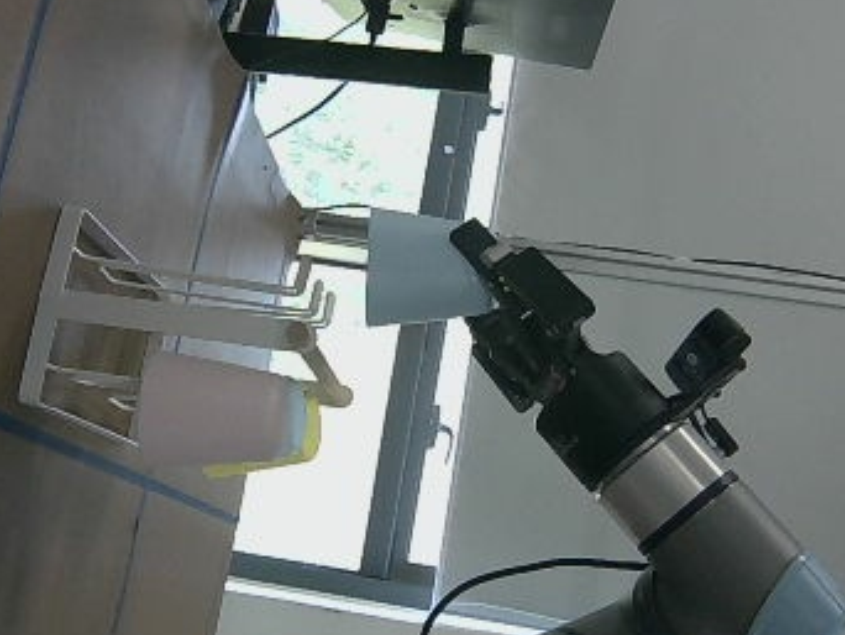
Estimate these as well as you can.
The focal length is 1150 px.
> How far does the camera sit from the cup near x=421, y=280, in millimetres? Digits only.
754
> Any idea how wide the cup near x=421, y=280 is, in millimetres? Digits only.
67
